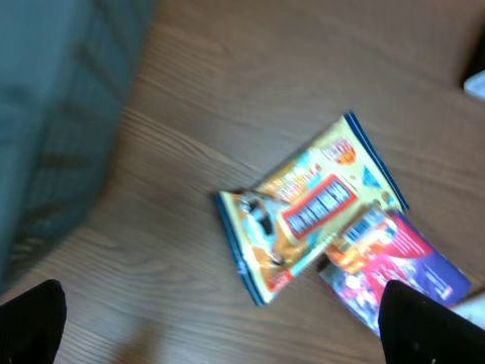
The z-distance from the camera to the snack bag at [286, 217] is forty centimetres.
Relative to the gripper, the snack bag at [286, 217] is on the right.
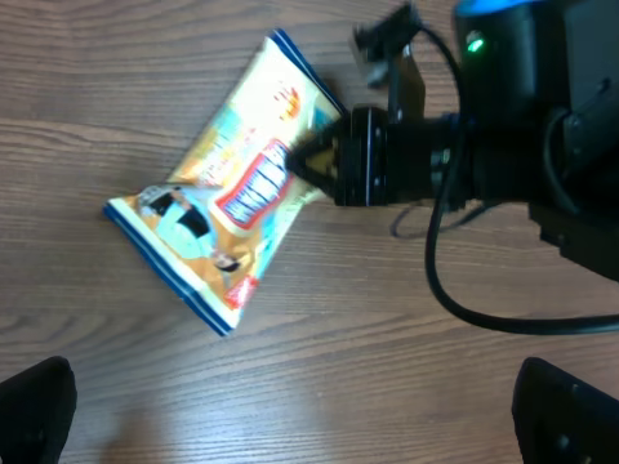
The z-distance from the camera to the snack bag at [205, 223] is thirty-four centimetres.
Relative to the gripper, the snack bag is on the left.
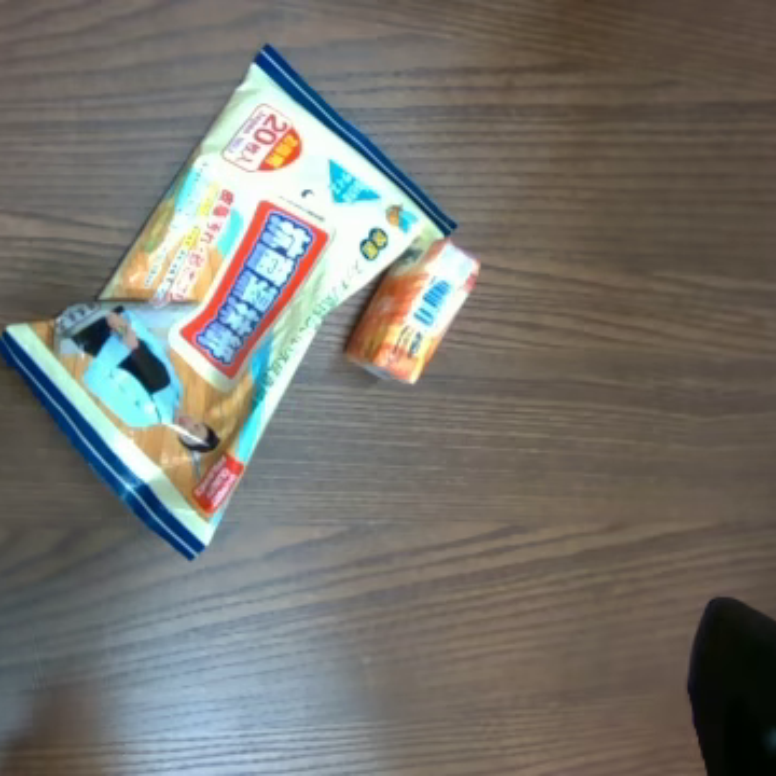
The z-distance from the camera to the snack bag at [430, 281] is thirty-six centimetres.
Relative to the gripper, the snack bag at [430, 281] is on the right.
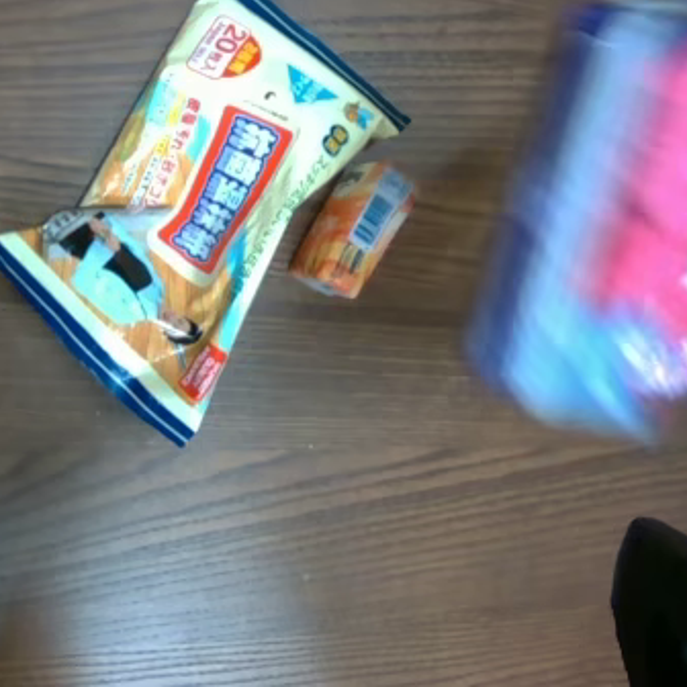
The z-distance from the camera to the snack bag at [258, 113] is thirty-four centimetres.
